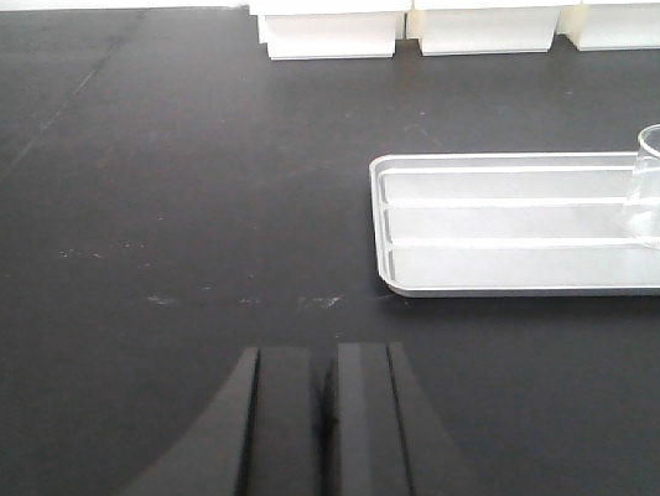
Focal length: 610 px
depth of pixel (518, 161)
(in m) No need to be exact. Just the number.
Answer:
0.45
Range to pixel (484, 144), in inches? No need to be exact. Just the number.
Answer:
19
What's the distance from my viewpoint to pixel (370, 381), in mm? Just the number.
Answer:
104
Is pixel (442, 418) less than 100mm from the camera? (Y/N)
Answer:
N.
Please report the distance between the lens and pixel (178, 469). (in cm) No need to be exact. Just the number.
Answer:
8
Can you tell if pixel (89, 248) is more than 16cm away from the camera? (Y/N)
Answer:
Y.
